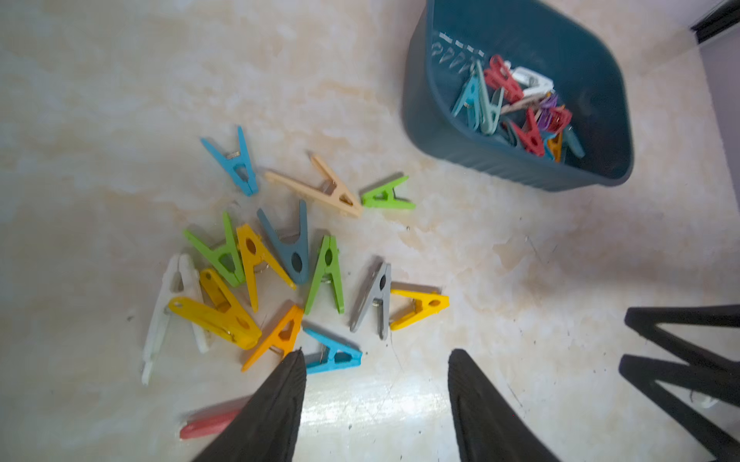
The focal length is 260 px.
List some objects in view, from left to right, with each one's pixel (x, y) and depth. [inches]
1. white clothespin: [180, 277], 6.7 in
2. green clothespin: [228, 252], 7.0 in
3. yellow clothespin: [229, 320], 6.4 in
4. blue clothespin: [235, 163], 7.4 in
5. yellow clothespin: [253, 252], 7.2 in
6. orange clothespin: [283, 337], 7.1 in
7. blue clothespin: [293, 257], 7.5 in
8. green clothespin: [327, 263], 8.0 in
9. blue clothespin: [336, 355], 7.7 in
10. yellow clothespin: [338, 196], 8.1 in
11. gray clothespin: [377, 295], 8.3 in
12. green clothespin: [384, 196], 9.0 in
13. yellow clothespin: [426, 304], 8.5 in
14. dark blue plastic basket: [449, 34], 11.0 in
15. blue clothespin: [469, 97], 10.6 in
16. red clothespin: [498, 76], 11.7 in
17. red clothespin: [530, 139], 10.9 in
18. white clothespin: [533, 83], 12.4 in
19. red clothespin: [561, 117], 11.7 in

